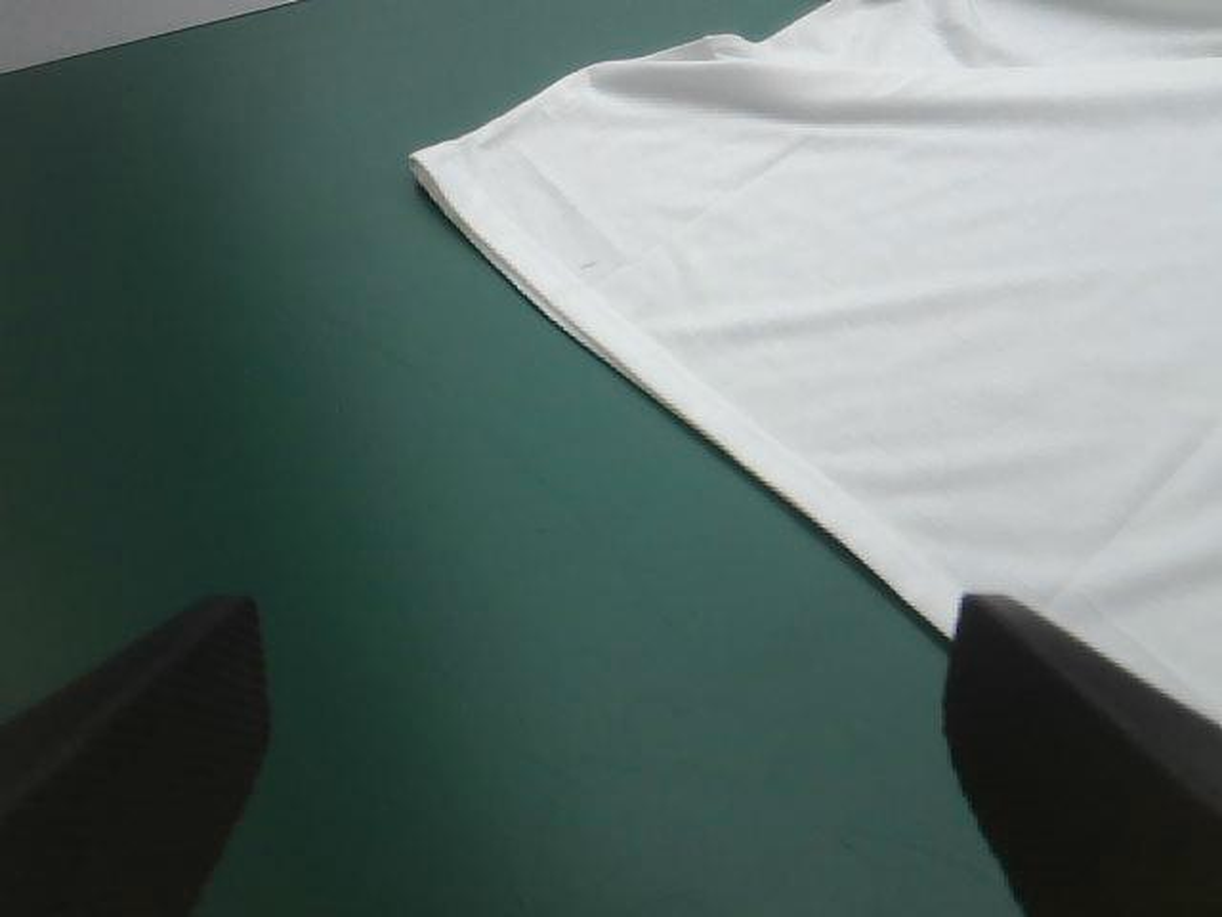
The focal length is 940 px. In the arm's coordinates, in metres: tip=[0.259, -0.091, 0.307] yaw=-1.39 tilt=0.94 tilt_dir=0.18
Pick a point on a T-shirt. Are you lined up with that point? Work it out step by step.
T-shirt: at (898, 239)
Going straight down, the gripper lands at: (613, 889)
Error right in the image ≈ 0.152 m
Error up in the image ≈ 0.289 m
Image right, in the arm's axes = (cos(yaw), sin(yaw)) = (cos(-1.39), sin(-1.39)) = (0.180, -0.984)
Image up, in the arm's axes = (-sin(yaw), cos(yaw)) = (0.984, 0.180)
Move = error right · image right + error up · image up = 0.152 · (0.180, -0.984) + 0.289 · (0.984, 0.180) = (0.312, -0.098) m
Target = tip + move = (0.259, -0.091) + (0.312, -0.098) = (0.571, -0.189) m
Length of the move = √(0.312² + (-0.098)²) = 0.327 m
Lined up (within 0.02 m)? 0.327 ≥ 0.02, so no
